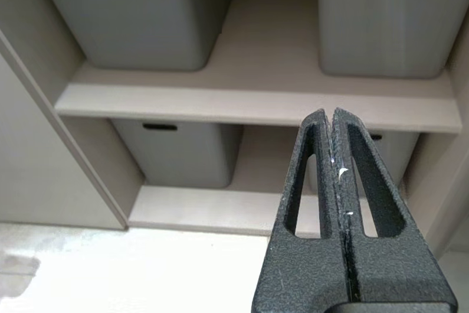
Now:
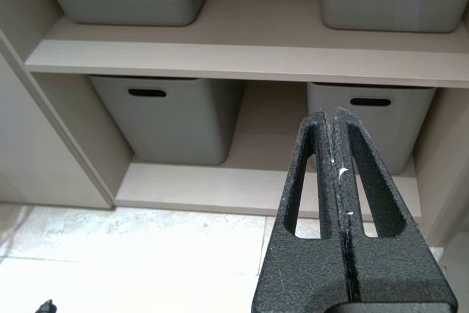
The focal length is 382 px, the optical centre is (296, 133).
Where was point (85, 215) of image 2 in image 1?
[100, 235]
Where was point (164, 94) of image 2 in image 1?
[175, 128]
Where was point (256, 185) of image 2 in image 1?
[258, 207]
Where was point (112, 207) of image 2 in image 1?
[125, 228]
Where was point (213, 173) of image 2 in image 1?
[219, 195]
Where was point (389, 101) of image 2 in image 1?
[381, 136]
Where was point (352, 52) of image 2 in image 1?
[346, 97]
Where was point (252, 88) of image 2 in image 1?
hidden
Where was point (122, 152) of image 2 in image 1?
[134, 177]
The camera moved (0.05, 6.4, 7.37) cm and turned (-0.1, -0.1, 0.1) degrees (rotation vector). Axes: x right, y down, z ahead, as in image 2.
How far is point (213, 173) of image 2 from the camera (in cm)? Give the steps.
Match in image 1: (219, 195)
Lens distortion: small
Corrected for the turn = (219, 195) rotated by (0.1, 0.1, -0.1) degrees = (220, 194)
Parallax in y = 194 - 173 = 21 px
Pixels from centre = 194 - 133 = 61 px
Depth = (focal length * move down - pixels from centre * move ahead) / parallax = (382 * 6.4 - 61 * 7.37) / 21 = (2444.8 - 449.57) / 21 = 1995.23 / 21 = 95.0 cm
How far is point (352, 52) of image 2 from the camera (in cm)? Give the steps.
Match in image 1: (346, 97)
Lens distortion: small
Corrected for the turn = (346, 97) rotated by (0.1, 0.1, -0.1) degrees = (347, 96)
Parallax in y = 96 - 52 = 44 px
Pixels from centre = 96 - 133 = -37 px
Depth = (focal length * move down - pixels from centre * move ahead) / parallax = (382 * 6.4 - (-37) * 7.37) / 44 = (2444.8 - (-272.69)) / 44 = 2717.49 / 44 = 61.8 cm
